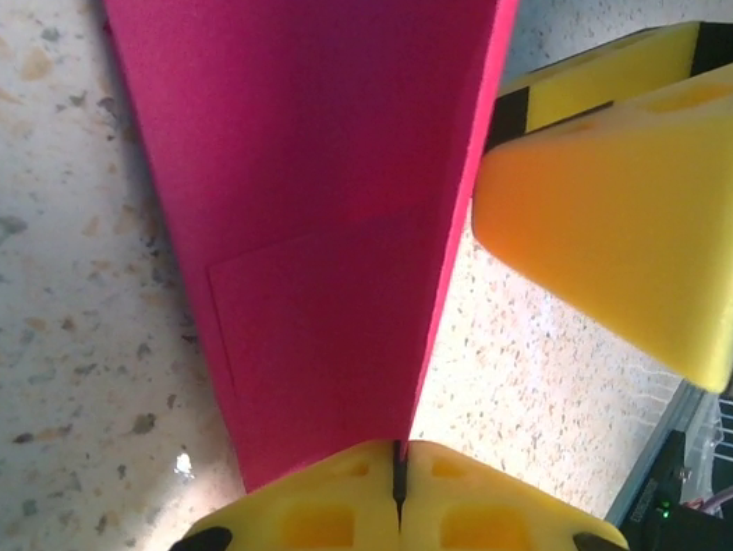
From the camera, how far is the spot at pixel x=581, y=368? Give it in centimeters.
Close to 24.5 centimeters.
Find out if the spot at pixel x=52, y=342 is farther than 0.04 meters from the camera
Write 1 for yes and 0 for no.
1
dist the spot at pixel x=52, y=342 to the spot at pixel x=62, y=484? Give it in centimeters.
Around 2.2 centimeters, point to point.
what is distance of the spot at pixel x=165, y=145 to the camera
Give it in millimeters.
83 millimeters from the camera.
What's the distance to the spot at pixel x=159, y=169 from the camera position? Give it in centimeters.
About 8.3 centimeters.
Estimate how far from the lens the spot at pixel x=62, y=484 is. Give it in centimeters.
Around 8.1 centimeters.
